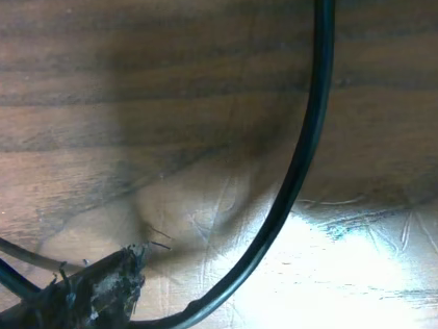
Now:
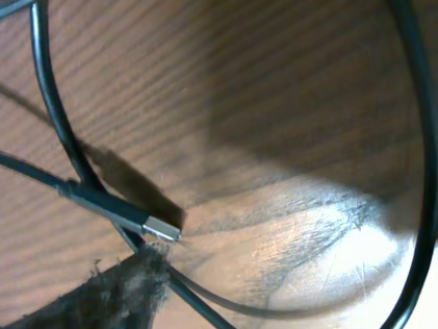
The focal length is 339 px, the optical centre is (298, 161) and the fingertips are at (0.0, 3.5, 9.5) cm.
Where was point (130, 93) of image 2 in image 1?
out of view
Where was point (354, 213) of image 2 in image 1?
[168, 161]
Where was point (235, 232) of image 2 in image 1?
[8, 155]
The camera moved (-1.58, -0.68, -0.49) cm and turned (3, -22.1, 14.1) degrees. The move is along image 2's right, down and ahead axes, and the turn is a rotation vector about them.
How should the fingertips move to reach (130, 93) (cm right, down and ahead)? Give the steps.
In image 1: out of view, so can't triangulate
Depth ≈ 12.0 cm
Right of the camera = (x - centre x) · depth / focal length = (130 - 298) · 12.0 / 339 = -5.9 cm
Down from the camera = (y - centre y) · depth / focal length = (93 - 161) · 12.0 / 339 = -2.4 cm
From the fingertips = (right, down, depth) - fingertips = (-5.9, -2.4, 12.0) - (0.0, 3.5, 9.5) = (-5.9, -5.9, 2.5) cm
Would closing now pinch that exact spot? no
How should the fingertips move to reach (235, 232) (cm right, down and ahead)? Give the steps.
In image 1: (8, 155)
Lens distortion: small
Corrected for the turn = (8, 155) rotated by (-3, 22.1, -14.1) degrees = (191, 215)
Shift in x = 191 - 235 = -44 px
Pixels from centre = 191 - 298 = -107 px
Depth = (focal length · move right - pixels from centre · move ahead) / shift = (339 · (-1.58) - (-107) · (-0.49)) / (-44) = (-535.62 - 52.43) / (-44) = -588.05 / (-44) = 13.4 cm
Right of the camera = (x - centre x) · depth / focal length = (235 - 298) · 13.4 / 339 = -2.5 cm
Down from the camera = (y - centre y) · depth / focal length = (232 - 161) · 13.4 / 339 = 2.8 cm
From the fingertips = (right, down, depth) - fingertips = (-2.5, 2.8, 13.4) - (0.0, 3.5, 9.5) = (-2.5, -0.7, 3.9) cm
Would closing now pinch that exact spot? no
